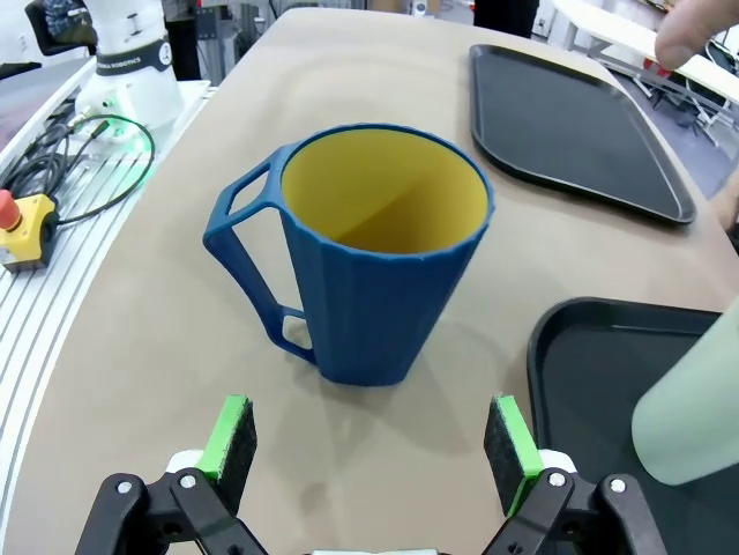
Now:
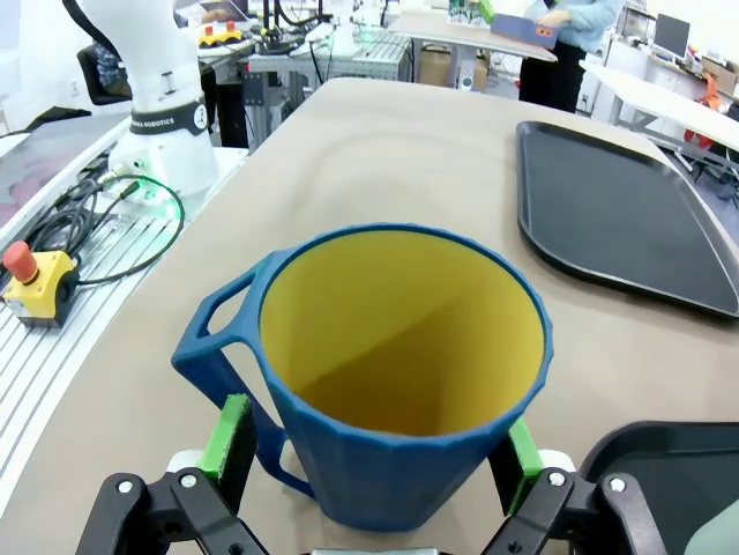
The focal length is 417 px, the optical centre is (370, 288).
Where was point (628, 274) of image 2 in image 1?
[573, 179]
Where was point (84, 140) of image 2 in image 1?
[43, 90]
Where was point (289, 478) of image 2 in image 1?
[291, 346]
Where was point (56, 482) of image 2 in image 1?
[77, 390]
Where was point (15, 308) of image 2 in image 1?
[1, 255]
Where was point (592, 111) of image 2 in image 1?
[549, 36]
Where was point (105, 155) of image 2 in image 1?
[70, 100]
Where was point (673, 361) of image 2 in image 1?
[615, 253]
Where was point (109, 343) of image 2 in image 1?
[111, 260]
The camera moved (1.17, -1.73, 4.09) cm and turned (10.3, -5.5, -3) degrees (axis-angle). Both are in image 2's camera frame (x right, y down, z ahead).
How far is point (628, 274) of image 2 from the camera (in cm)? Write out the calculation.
In image 1: (573, 179)
Lens distortion: too large to triangulate
Depth ≈ 30.8 cm
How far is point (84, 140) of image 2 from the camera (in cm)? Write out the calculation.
In image 1: (43, 90)
Lens distortion: too large to triangulate
Depth ≈ 68.0 cm
